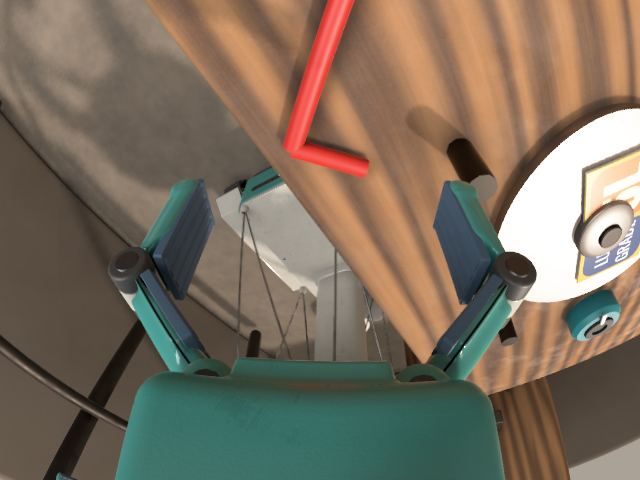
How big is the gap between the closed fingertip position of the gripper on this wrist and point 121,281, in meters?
0.083

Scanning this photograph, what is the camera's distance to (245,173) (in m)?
1.163

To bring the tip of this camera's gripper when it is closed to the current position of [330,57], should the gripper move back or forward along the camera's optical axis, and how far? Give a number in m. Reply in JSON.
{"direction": "forward", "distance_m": 0.041}

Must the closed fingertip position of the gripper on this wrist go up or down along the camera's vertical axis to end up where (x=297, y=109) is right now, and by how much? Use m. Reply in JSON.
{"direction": "up", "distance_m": 0.067}

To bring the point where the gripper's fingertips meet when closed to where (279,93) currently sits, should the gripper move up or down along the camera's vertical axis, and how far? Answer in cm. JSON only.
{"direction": "up", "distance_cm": 8.1}

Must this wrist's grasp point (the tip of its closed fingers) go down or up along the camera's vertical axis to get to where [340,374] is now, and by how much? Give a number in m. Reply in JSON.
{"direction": "down", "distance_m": 0.042}

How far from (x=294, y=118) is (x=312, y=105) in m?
0.015

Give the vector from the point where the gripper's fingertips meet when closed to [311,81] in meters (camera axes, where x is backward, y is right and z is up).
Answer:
(-0.050, -0.006, 0.079)

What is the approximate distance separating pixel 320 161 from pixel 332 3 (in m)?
0.107

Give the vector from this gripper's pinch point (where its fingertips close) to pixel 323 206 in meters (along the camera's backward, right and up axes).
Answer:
(-0.136, 0.002, 0.011)

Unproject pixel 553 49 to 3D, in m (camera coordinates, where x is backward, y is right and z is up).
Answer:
(-0.164, 0.162, 0.132)

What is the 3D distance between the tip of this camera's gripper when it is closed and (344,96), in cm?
10.7

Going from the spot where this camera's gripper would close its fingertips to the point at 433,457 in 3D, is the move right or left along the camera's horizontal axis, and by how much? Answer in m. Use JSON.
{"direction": "right", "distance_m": 0.017}

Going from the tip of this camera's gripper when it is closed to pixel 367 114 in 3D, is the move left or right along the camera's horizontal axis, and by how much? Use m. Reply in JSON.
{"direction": "right", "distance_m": 0.031}

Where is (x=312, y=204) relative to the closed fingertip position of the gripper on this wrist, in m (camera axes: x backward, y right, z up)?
(-0.135, -0.007, 0.013)

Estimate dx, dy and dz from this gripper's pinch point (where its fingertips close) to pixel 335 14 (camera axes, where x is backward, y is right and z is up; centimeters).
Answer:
(-2.0, 0.7, 10.9)

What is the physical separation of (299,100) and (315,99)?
1.0cm

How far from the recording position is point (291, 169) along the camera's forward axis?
0.248 metres

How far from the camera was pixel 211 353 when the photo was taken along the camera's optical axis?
166.0 centimetres

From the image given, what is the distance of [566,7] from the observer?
5.54 inches
